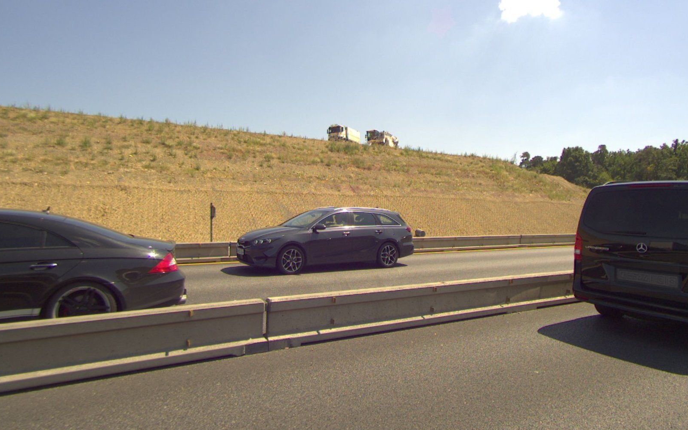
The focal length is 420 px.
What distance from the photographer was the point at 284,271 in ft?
30.3

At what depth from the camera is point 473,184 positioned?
2618 inches

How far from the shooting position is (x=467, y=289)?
5918 mm

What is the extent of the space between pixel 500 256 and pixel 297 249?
664cm

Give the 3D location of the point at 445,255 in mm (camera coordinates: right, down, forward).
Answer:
(3089, 1181, 12898)

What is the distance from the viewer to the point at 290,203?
3989 centimetres

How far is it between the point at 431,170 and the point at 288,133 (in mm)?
22521

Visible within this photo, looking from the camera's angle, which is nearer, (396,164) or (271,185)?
(271,185)

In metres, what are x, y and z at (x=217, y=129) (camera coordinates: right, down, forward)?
(-16.22, -10.47, 53.93)

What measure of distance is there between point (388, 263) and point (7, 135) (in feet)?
143

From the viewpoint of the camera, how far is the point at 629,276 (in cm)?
427

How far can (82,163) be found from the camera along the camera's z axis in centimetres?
3908

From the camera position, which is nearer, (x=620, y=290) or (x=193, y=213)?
(x=620, y=290)

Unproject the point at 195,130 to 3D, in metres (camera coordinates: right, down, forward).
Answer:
(-18.17, -9.94, 51.81)

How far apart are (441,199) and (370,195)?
32.6ft

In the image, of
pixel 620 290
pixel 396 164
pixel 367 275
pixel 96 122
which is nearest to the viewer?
pixel 620 290

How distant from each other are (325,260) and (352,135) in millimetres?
65626

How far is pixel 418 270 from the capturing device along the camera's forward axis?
9874 mm

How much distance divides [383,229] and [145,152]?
40.3 metres

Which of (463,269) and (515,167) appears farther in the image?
(515,167)

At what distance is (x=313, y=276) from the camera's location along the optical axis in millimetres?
8672

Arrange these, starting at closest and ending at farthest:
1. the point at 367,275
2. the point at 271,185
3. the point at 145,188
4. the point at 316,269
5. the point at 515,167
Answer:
1. the point at 367,275
2. the point at 316,269
3. the point at 145,188
4. the point at 271,185
5. the point at 515,167

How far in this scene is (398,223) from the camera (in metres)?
11.0
